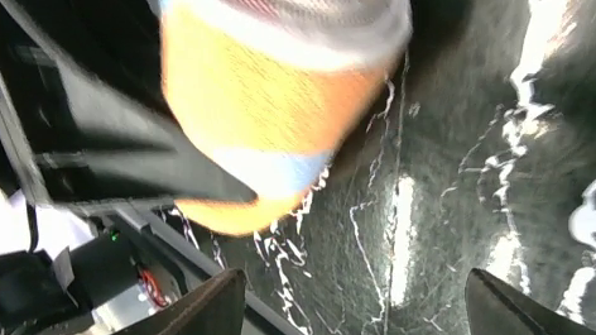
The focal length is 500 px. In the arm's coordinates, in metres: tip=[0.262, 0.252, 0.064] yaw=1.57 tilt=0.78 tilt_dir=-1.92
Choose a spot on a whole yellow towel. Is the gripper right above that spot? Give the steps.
Whole yellow towel: at (286, 10)
Spot straight below the gripper: (455, 204)
Gap right in the picture ≈ -0.025 m
Gap up in the picture ≈ 0.072 m
Picture right, in the arm's axes = (cos(yaw), sin(yaw)) = (cos(1.57), sin(1.57)) = (0.001, 1.000)
Picture up, in the arm's axes = (-sin(yaw), cos(yaw)) = (-1.000, 0.001)
Move = gap right · picture right + gap up · picture up = -0.025 · (0.001, 1.000) + 0.072 · (-1.000, 0.001) = (-0.072, -0.025) m
New position = tip + move = (0.262, 0.252) + (-0.072, -0.025) = (0.190, 0.227) m
Length of the move = √((-0.072)² + (-0.025)²) = 0.076 m
Lined up (within 0.02 m)? 0.076 ≥ 0.02, so no
